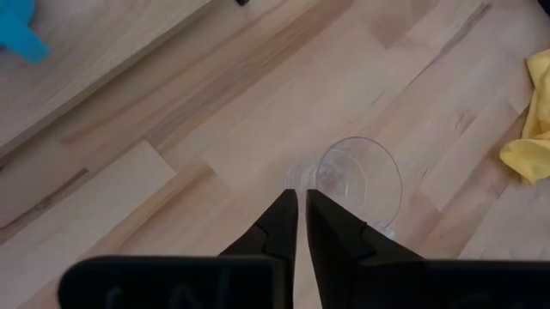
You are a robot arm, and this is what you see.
Would the gripper still be short of the yellow cloth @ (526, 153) after advancing 0.1 m in the direction it points? Yes or no? -> Yes.
sideways move needed to align with the yellow cloth? Give it in metres. -> For the yellow cloth: 0.294 m to the right.
